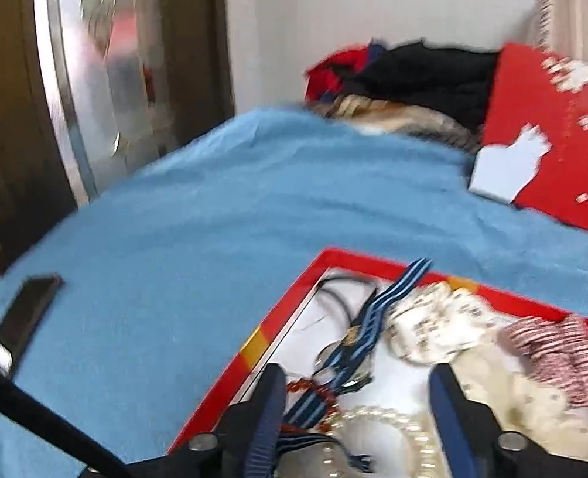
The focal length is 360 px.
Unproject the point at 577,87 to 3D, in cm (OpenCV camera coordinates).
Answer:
(35.5, -21.7, 33.4)

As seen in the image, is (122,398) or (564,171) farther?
(564,171)

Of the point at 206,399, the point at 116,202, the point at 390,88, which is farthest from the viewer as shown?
the point at 390,88

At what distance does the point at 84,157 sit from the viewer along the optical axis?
30.53 inches

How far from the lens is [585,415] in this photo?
0.535 ft

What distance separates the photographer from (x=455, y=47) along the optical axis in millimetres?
649

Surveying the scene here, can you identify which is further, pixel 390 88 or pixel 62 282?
pixel 390 88

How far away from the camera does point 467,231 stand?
14.43 inches

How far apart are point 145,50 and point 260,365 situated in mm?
902

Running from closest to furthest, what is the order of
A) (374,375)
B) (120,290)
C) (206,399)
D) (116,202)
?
(206,399), (374,375), (120,290), (116,202)

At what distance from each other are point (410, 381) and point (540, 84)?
0.419m

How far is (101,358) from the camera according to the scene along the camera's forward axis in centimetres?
26.1

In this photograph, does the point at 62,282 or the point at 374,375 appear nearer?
the point at 374,375

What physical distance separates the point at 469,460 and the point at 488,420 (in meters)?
0.015

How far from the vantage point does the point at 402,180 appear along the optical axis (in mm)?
472

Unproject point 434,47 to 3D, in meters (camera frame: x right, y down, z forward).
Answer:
(0.278, -0.420, 0.651)

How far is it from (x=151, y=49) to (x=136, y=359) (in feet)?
2.833

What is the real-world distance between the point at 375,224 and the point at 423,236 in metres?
0.057

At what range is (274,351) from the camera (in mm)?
251

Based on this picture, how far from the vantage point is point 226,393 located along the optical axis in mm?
211

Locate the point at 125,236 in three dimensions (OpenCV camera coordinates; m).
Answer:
(-0.210, -0.007, 0.412)

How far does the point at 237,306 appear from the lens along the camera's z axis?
0.300 m

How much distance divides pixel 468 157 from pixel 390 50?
343 mm
